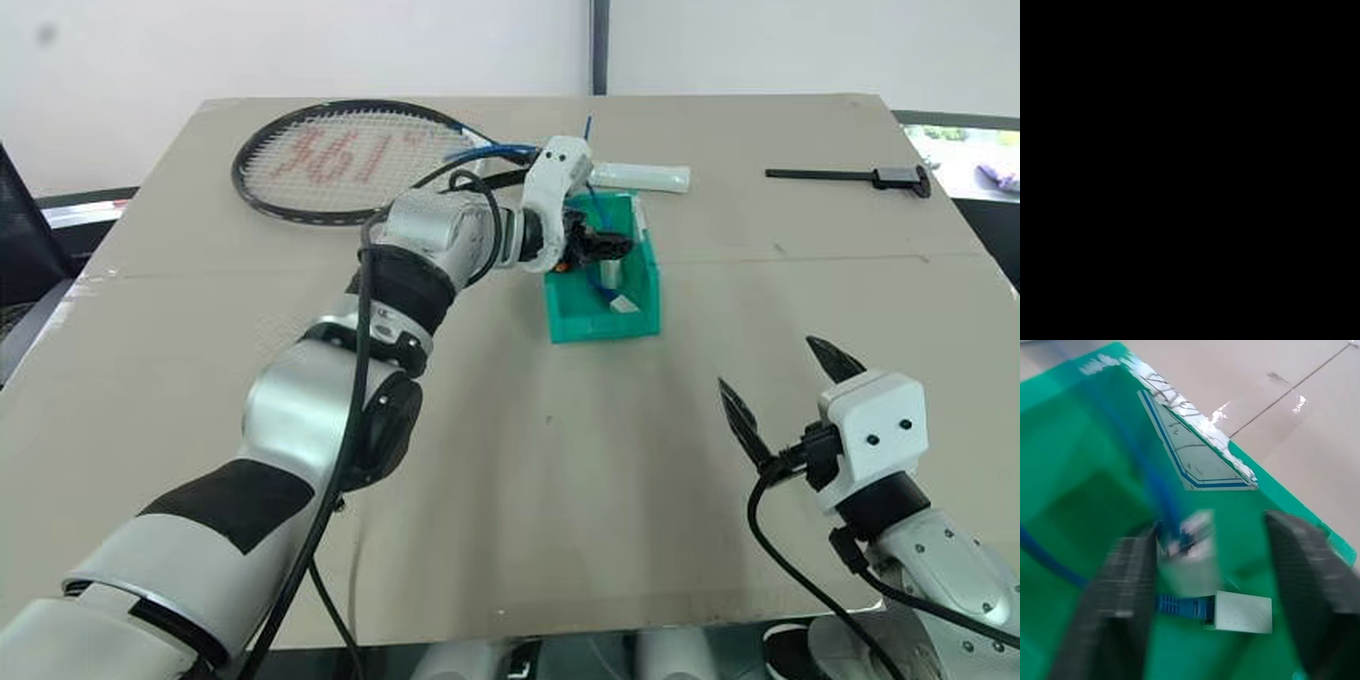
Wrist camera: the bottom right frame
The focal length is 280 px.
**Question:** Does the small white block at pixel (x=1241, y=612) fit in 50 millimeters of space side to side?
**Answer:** Yes.

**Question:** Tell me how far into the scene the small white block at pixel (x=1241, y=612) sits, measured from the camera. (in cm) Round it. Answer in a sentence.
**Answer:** The estimated depth of the small white block at pixel (x=1241, y=612) from the camera is 16 centimeters.

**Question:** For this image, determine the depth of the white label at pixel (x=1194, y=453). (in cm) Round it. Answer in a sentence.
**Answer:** In this image, the depth of the white label at pixel (x=1194, y=453) is roughly 14 centimeters.

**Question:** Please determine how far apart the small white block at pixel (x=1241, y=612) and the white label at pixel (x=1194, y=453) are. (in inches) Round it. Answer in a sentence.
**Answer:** The actual distance between the small white block at pixel (x=1241, y=612) and the white label at pixel (x=1194, y=453) is close to 4 inches.

